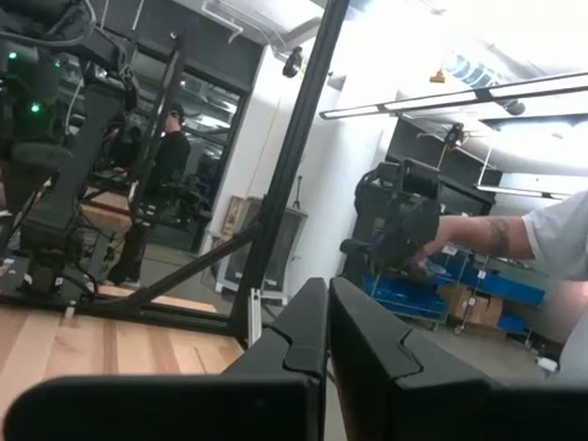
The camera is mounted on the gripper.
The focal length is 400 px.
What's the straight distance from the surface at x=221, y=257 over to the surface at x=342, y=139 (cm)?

around 364.7 centimetres

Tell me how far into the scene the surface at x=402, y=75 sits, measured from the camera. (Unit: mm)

around 3834 millimetres

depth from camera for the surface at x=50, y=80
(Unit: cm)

around 47.8 centimetres

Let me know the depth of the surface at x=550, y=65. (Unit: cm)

around 301.3 centimetres

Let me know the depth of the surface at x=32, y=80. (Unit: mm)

around 459 millimetres

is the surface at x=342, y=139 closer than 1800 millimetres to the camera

nope

